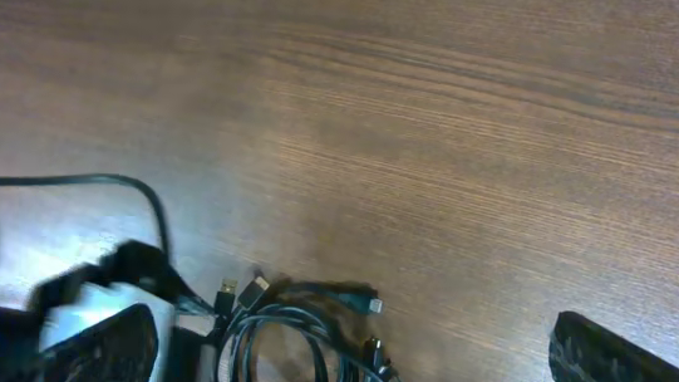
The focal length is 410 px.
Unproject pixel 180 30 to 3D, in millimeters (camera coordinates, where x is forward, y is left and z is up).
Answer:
(394, 153, 154)

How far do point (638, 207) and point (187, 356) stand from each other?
29.3 cm

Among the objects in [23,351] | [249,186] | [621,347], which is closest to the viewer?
[621,347]

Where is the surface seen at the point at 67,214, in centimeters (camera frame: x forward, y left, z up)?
(42.2, 27.5, -2.3)

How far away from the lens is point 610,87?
28.0 cm

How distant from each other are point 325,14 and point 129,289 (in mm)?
261

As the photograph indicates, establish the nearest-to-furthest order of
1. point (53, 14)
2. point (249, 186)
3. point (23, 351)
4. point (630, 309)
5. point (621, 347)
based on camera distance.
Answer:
1. point (621, 347)
2. point (23, 351)
3. point (630, 309)
4. point (249, 186)
5. point (53, 14)

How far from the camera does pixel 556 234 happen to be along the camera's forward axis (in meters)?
0.29

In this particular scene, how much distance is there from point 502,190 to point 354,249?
123 millimetres

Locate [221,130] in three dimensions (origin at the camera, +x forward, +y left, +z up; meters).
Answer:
(0.373, 0.107, 0.056)

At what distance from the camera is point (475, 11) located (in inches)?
12.27

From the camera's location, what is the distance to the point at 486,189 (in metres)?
0.30

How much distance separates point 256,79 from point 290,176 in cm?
9.4

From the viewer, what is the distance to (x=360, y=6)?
13.40 inches

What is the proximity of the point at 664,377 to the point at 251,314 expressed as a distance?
0.31m

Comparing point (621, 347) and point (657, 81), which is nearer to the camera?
point (621, 347)

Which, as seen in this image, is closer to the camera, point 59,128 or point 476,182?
point 476,182

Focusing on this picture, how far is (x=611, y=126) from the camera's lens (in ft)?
0.92

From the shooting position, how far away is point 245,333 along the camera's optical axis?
0.35 m

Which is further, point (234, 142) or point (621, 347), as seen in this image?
point (234, 142)

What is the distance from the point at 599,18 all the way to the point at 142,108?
0.40 metres

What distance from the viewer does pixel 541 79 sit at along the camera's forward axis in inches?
11.59

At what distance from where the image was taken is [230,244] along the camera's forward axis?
0.36 meters
